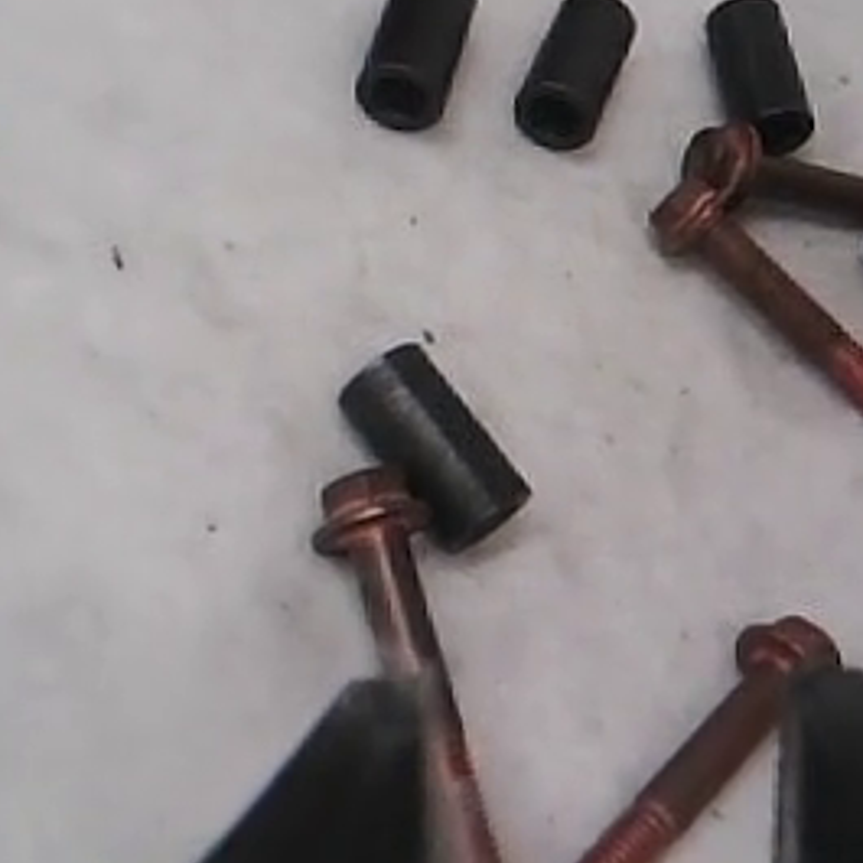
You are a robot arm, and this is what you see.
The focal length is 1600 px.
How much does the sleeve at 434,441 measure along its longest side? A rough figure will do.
Around 35 mm.
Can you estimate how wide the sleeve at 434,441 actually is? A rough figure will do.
Around 16 mm.
